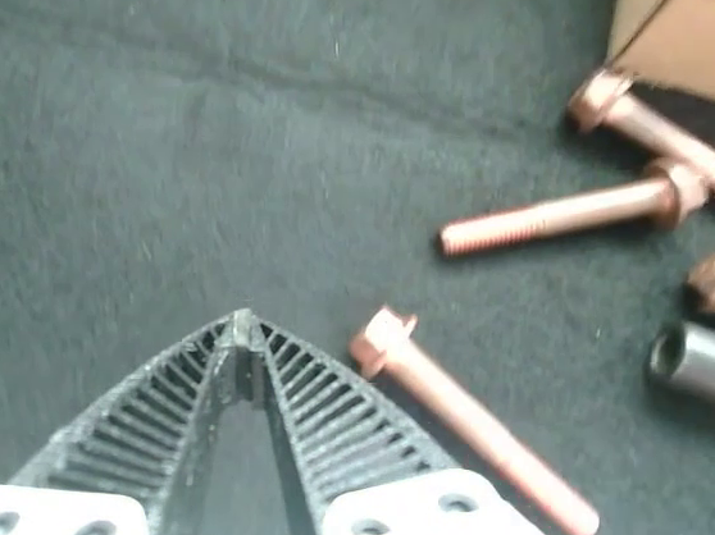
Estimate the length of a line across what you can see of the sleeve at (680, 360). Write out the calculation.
Physical span ≈ 1.7 cm
Edge pixels: (680, 323), (680, 391)
Apparent span = 391 - 323 = 68 px
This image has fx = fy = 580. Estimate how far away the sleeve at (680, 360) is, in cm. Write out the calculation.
Distance from the camera = focal length × physical span / apparent span = 580 × 1.7 / 68 = 14.5 cm
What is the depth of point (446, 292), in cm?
15.8
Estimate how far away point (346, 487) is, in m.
0.083
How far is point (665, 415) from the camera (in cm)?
14.9
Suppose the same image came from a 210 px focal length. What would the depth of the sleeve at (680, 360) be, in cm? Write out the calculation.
Distance from the camera = focal length × physical span / apparent span = 210 × 1.7 / 68 = 5.2 cm
